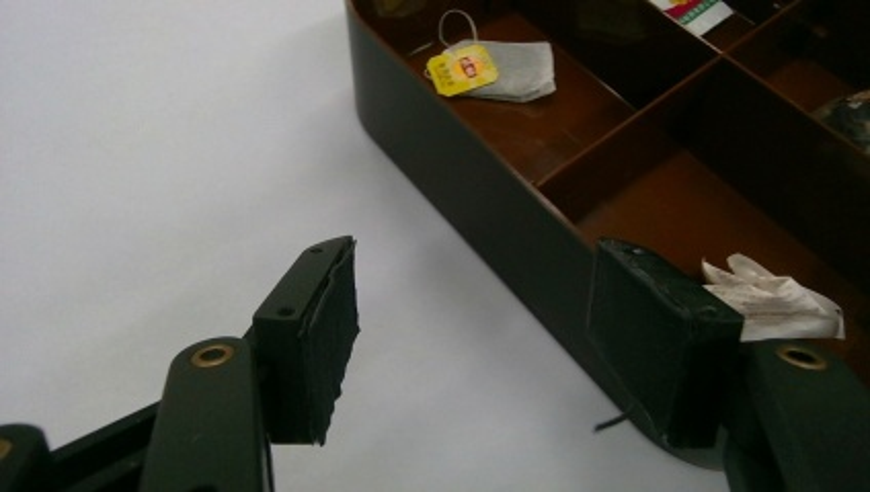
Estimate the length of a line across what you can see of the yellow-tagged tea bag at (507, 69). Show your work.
Real size: about 6.0 cm
Opposite edges: (446, 51), (555, 84)
Size in pixels = sqrt((555 - 446)^2 + (84 - 51)^2) = 114 px
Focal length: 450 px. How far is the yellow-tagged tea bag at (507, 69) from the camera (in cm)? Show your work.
Distance from the camera = focal length * real size / size in pixels = 450 * 6.0 / 114 = 23.7 cm
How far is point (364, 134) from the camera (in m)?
0.217
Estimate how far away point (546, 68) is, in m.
0.233
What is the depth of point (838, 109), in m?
0.222
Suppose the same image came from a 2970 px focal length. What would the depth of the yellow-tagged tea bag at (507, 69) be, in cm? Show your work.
Distance from the camera = focal length * real size / size in pixels = 2970 * 6.0 / 114 = 156.3 cm
